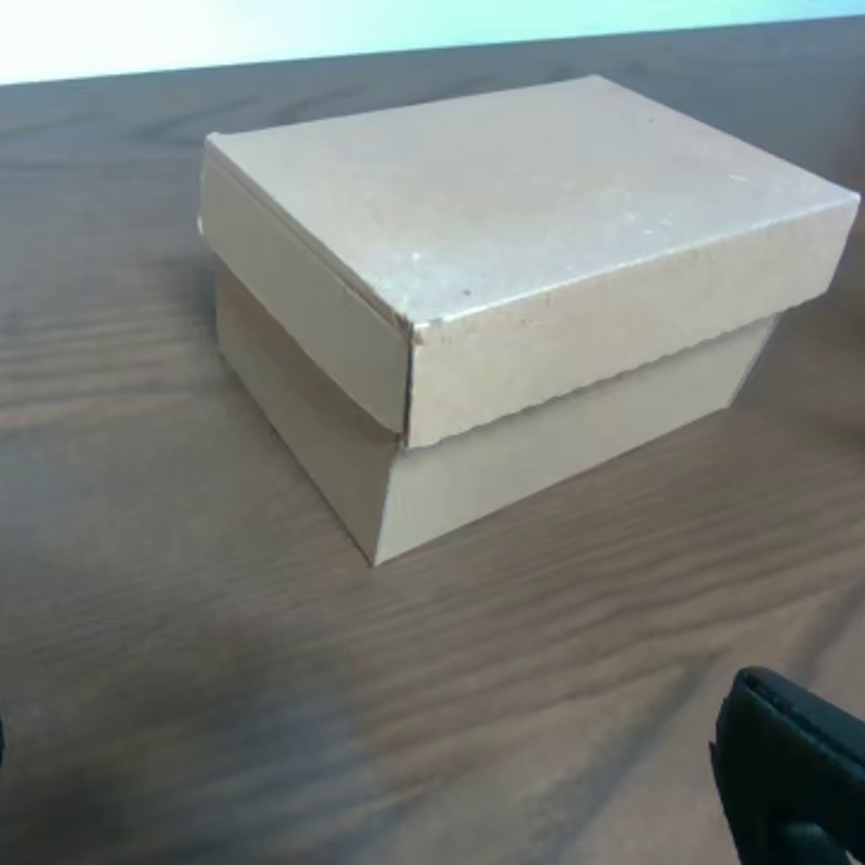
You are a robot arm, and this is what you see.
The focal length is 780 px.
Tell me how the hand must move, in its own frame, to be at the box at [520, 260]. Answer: 4.9 cm to the right, 1.8 cm up, 15.4 cm forward
